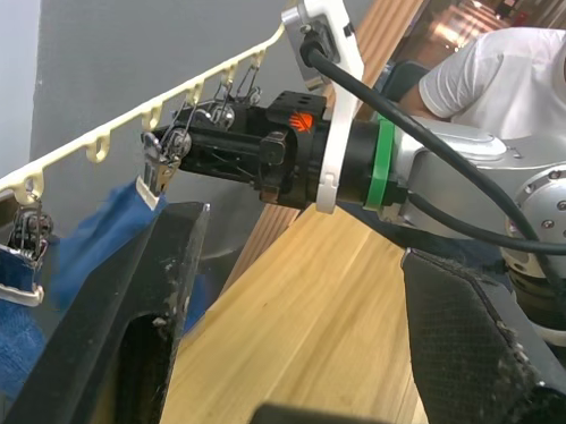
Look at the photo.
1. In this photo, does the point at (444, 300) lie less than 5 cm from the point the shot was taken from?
no
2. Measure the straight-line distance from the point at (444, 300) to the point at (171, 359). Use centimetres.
about 5.1 cm
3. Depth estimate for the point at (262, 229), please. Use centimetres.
about 71.6 cm
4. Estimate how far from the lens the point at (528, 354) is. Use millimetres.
about 65 mm
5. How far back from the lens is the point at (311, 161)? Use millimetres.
about 236 mm
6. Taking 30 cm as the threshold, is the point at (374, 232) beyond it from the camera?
yes
